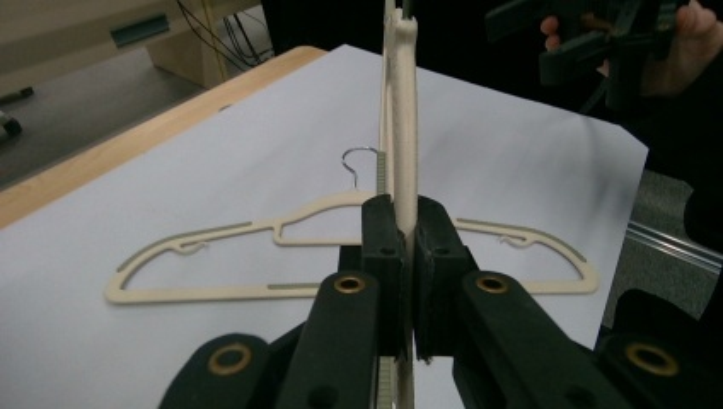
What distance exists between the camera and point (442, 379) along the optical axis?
26.2 cm

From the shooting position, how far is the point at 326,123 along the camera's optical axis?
49.3 cm

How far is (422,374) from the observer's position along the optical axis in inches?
10.40

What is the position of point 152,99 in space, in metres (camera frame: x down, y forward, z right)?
(-0.490, 1.716, -0.977)

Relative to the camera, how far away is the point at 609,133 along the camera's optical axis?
47.4 cm

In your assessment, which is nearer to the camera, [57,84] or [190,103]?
[190,103]

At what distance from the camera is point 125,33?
4.334 feet

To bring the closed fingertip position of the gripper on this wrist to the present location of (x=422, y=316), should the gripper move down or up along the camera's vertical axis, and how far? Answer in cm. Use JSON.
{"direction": "down", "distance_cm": 1.7}

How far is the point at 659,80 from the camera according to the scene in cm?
30.6

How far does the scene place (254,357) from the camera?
0.057 meters

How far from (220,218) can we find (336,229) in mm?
118

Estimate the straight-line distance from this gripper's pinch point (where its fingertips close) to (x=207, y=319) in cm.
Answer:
23.9

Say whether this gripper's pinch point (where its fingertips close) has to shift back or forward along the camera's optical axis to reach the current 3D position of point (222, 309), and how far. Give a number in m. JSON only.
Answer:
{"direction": "forward", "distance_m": 0.186}

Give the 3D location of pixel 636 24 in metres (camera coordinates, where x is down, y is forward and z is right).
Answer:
(-0.120, 0.244, 0.183)

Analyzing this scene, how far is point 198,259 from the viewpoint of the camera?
33.6 centimetres

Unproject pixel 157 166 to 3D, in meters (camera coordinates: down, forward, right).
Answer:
(-0.045, 0.428, -0.238)

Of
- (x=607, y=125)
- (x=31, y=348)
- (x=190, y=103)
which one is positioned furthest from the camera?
(x=190, y=103)

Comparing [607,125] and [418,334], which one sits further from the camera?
[607,125]

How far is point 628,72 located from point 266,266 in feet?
1.080

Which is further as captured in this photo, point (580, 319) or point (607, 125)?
point (607, 125)

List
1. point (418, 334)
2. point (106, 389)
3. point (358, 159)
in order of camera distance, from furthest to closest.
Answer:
1. point (358, 159)
2. point (106, 389)
3. point (418, 334)

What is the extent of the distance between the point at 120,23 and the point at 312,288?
1.460 meters

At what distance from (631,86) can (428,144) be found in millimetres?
216

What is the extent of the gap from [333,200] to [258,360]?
0.334m

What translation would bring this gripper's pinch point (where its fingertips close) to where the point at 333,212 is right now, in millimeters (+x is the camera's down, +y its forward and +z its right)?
(0, 265, -39)

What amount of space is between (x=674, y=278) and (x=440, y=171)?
1.030 m

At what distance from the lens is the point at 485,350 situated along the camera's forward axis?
2.40 inches
